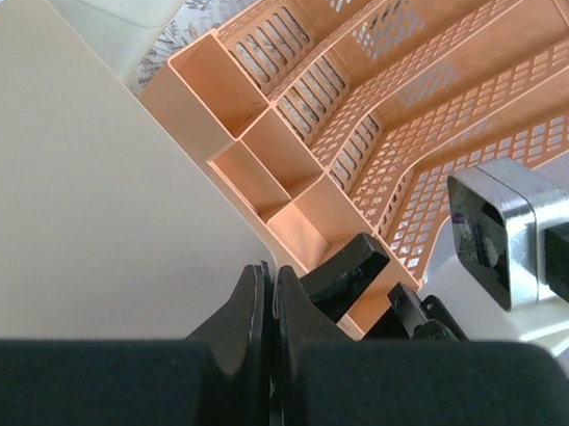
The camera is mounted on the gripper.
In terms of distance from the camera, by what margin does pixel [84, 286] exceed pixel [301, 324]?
It's 3.0 inches deeper.
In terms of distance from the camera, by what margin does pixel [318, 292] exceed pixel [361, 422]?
It's 6.4 inches deeper.
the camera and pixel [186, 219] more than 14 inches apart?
No
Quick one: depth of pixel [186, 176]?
6.8 inches from the camera.
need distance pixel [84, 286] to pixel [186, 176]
roughly 2.2 inches
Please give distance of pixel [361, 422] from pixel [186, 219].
It comes to 5.8 inches.
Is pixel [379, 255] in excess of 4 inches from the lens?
Yes
